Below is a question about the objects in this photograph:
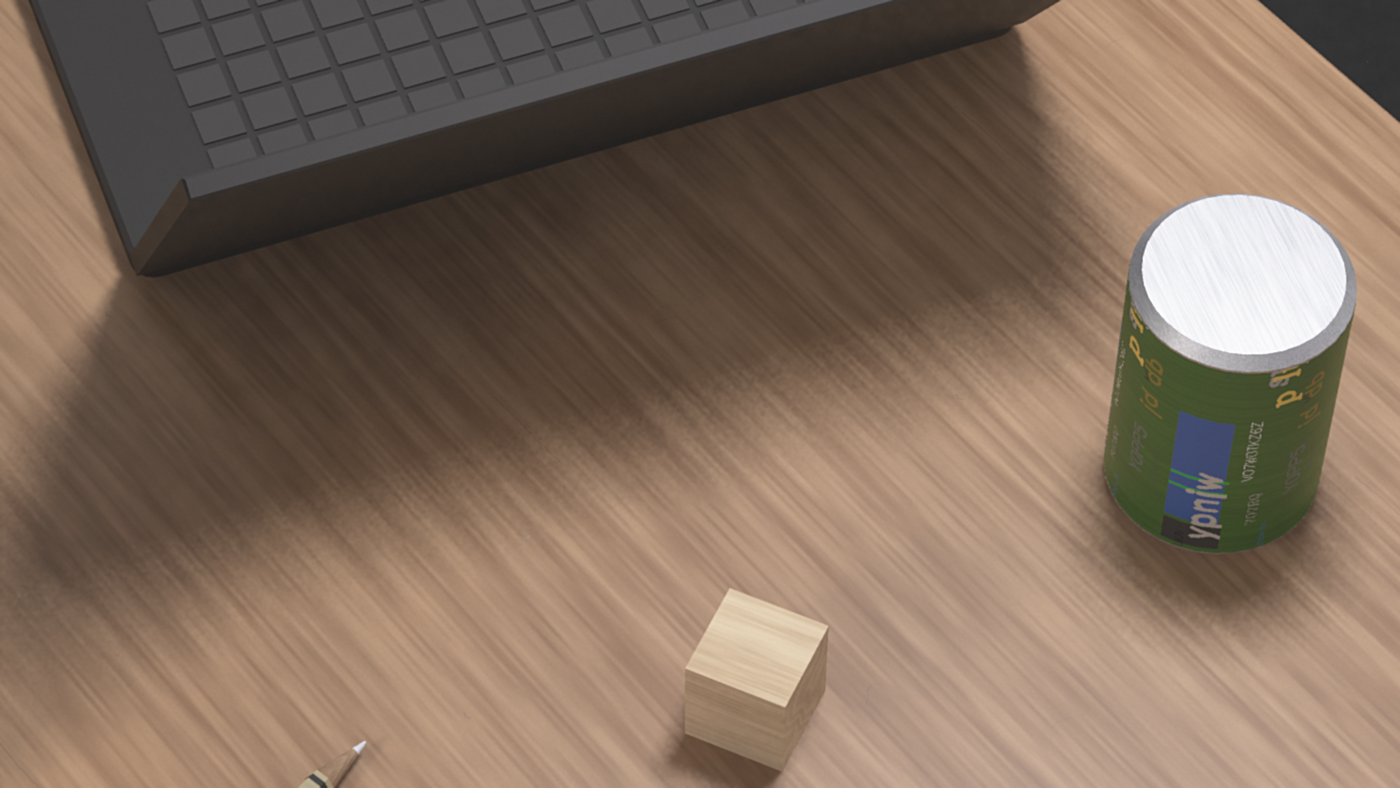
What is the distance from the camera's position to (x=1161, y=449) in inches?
56.40

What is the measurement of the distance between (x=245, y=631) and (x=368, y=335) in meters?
0.130

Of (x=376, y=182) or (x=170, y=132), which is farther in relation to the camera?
(x=170, y=132)

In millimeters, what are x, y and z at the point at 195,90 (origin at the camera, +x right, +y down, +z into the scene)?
(-184, -110, 1577)

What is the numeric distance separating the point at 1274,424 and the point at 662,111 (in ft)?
0.823

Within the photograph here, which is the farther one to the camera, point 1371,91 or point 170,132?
point 1371,91

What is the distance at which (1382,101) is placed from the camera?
2.775 m

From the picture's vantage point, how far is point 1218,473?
1430 millimetres

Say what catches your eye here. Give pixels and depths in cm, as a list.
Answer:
- can [1227,372]: 138.6 cm

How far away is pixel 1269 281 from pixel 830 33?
16.4 centimetres

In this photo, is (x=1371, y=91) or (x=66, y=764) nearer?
(x=66, y=764)

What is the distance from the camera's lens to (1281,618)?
145.6 cm

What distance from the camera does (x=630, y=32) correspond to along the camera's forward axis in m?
1.595

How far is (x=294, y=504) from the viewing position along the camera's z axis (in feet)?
4.862

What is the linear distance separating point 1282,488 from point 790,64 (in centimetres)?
22.1

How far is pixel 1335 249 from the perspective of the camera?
4.627 ft

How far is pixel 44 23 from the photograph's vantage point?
159.8cm

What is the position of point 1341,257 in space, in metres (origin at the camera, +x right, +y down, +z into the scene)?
(0.208, -0.044, 1.408)
